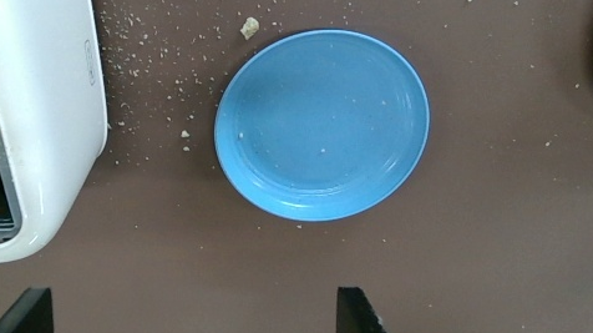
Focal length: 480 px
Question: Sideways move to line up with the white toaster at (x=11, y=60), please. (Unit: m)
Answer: 0.113 m left

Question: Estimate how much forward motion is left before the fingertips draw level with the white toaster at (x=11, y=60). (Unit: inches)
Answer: 4.6 in

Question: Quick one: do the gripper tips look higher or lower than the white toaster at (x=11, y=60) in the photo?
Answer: lower

